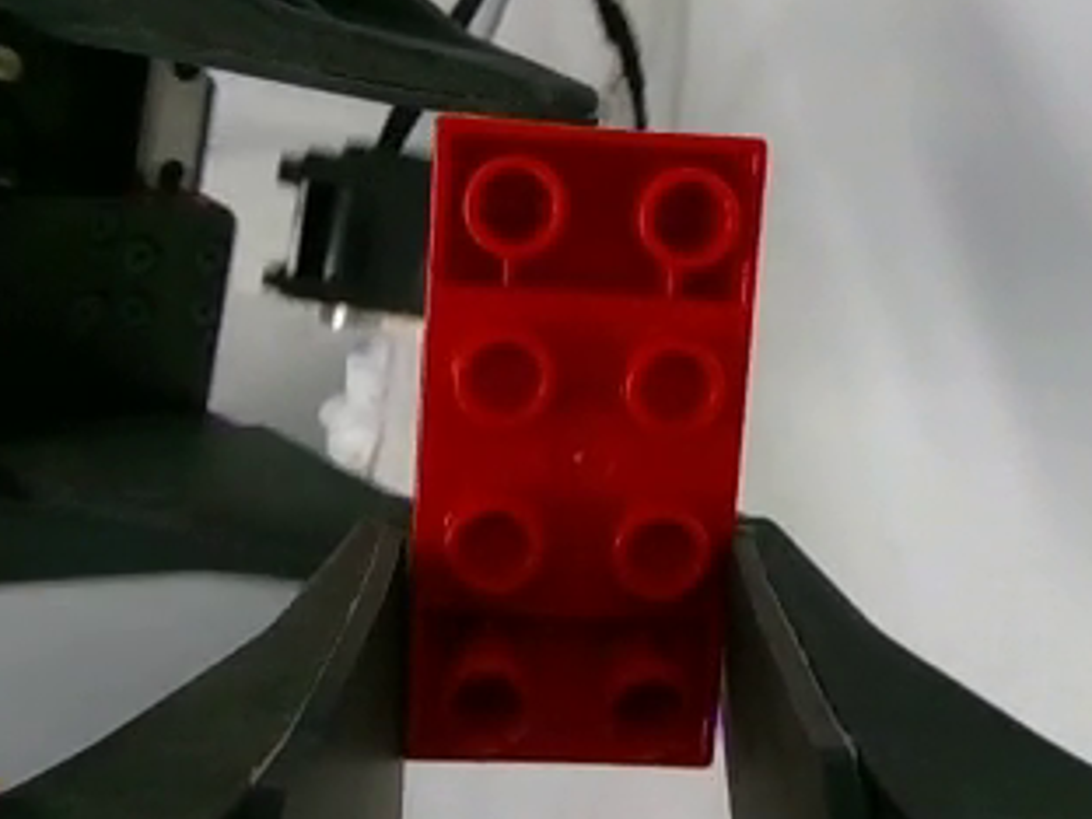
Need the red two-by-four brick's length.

Around 62 mm.

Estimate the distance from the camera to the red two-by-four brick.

Around 133 mm.

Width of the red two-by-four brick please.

Around 31 mm.

